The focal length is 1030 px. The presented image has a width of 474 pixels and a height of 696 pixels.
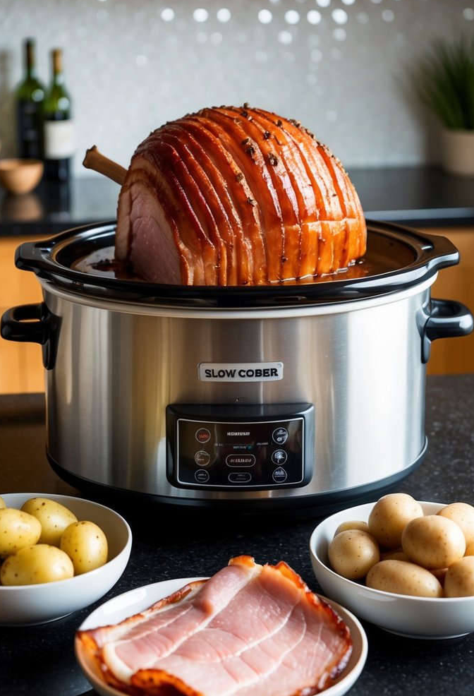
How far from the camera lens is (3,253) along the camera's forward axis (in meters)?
2.43

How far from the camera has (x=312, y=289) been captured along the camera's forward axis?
0.92 metres

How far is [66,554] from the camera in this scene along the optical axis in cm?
83

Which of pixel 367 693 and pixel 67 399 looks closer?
pixel 367 693

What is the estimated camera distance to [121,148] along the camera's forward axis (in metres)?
3.08

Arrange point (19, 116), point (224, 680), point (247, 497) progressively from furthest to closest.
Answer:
point (19, 116)
point (247, 497)
point (224, 680)

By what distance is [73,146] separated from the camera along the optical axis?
9.43 ft

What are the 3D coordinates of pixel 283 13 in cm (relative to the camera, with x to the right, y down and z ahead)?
(14, -99, 303)

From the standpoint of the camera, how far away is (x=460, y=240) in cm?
254

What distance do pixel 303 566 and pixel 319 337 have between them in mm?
213

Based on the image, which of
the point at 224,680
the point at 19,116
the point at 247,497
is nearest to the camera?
the point at 224,680

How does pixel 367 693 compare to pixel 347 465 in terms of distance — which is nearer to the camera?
pixel 367 693

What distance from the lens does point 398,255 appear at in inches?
47.2

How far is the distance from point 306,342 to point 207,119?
1.02 feet

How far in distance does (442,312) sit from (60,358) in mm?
419

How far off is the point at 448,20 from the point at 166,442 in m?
2.49

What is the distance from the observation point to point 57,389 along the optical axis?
105cm

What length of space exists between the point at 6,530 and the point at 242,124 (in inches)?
20.1

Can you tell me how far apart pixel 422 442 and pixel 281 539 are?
0.20m

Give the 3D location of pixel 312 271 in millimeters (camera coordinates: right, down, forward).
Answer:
(82, -82, 1107)

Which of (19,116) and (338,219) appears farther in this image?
(19,116)

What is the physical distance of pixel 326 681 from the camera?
0.71 m

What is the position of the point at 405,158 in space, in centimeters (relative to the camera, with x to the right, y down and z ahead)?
(53, -59, 320)
